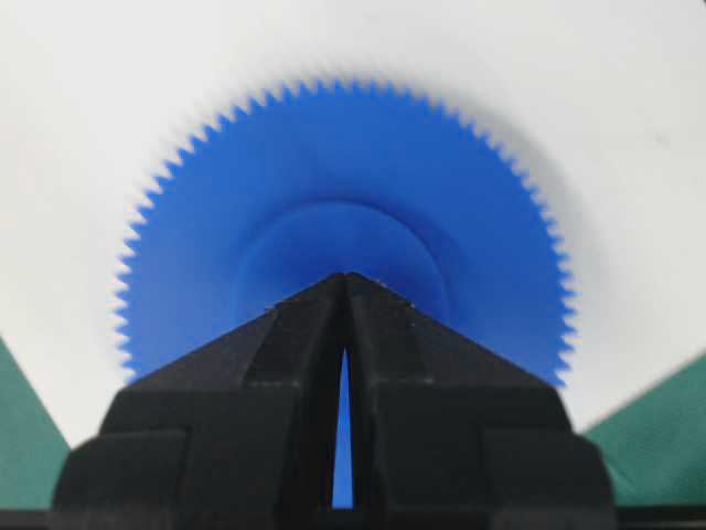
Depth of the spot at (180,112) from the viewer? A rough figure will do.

That's 8 inches.

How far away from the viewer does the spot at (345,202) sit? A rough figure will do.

7 inches, roughly.

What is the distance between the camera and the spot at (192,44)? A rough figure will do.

Maybe 8 inches.

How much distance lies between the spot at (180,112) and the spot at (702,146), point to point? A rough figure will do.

6 inches or so.

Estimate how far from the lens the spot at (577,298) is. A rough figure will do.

That's 8 inches.

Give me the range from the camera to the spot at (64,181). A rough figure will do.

The camera is 8 inches from the spot at (64,181).

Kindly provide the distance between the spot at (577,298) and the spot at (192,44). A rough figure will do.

Looks like 5 inches.

